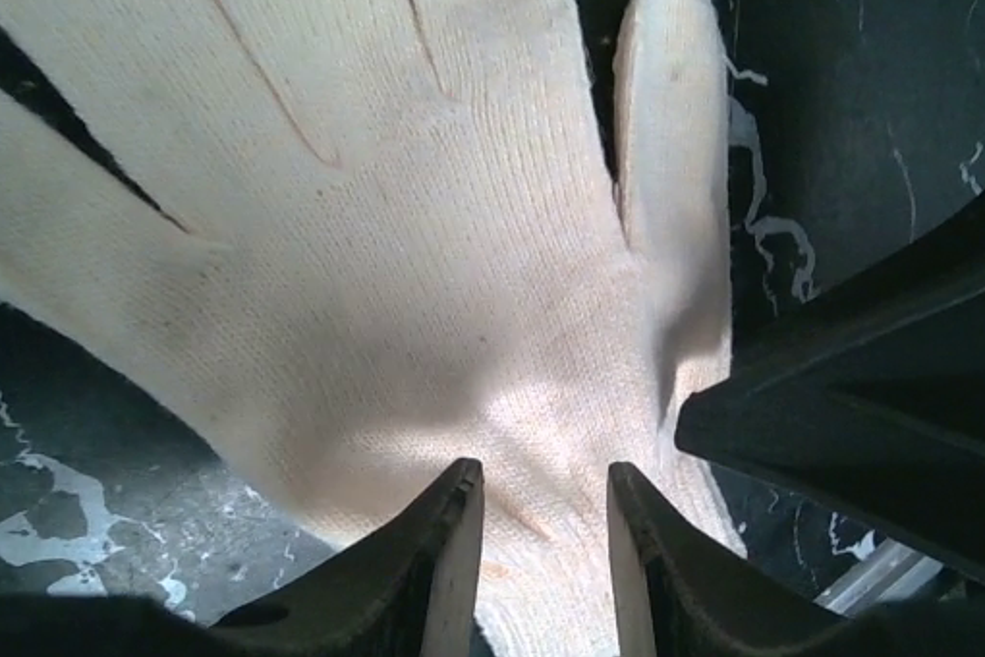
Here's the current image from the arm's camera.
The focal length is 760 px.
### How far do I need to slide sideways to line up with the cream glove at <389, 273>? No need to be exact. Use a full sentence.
I need to move sideways to line up with the cream glove at <389, 273>, and the move is 3 cm to the left.

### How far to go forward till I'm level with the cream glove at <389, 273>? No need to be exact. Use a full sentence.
In the pointing direction, the distance still to close between the jaws and the cream glove at <389, 273> is 3 cm.

